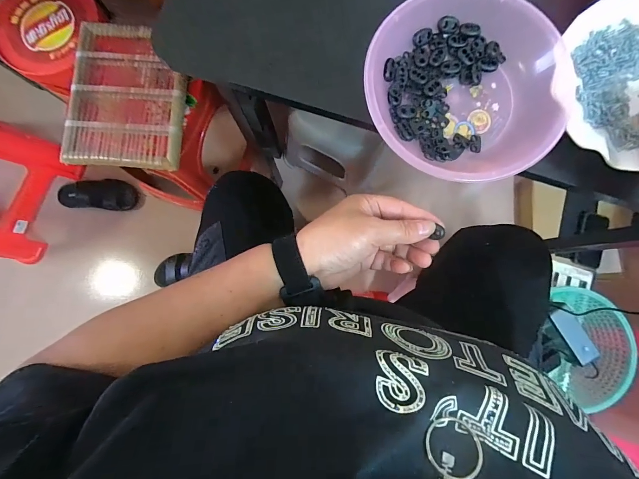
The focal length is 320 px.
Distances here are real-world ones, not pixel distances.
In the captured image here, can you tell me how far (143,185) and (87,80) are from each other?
35.1 centimetres

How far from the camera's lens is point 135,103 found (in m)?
0.65

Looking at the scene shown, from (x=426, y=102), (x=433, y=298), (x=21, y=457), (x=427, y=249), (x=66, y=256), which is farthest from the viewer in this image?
(x=66, y=256)

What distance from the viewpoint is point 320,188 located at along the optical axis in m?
1.10

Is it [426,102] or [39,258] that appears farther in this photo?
[39,258]

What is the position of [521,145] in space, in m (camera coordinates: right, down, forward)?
(0.198, -0.092, 0.314)

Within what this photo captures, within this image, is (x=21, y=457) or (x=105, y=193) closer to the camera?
(x=21, y=457)

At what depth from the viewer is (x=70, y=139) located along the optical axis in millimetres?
638

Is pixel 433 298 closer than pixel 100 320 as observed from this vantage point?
No

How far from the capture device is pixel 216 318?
0.26 metres

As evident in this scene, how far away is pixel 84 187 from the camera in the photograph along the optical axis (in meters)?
0.98

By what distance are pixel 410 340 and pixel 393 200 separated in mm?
129

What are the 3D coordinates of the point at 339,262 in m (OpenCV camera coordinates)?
(0.017, 0.019, 0.264)

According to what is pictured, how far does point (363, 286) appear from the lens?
103.8cm

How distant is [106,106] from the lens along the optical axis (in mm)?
653

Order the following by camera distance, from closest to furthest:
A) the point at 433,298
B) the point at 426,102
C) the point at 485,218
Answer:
the point at 426,102 < the point at 433,298 < the point at 485,218

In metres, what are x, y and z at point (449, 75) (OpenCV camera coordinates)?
(0.135, -0.171, 0.334)

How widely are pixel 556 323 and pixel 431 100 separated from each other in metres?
0.61

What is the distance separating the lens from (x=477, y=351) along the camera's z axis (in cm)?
23.4

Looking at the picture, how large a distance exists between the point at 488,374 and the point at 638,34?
386 millimetres

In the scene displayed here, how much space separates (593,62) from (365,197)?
27.5 centimetres

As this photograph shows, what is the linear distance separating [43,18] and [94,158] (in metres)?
0.46

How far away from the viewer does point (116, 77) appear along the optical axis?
2.165ft
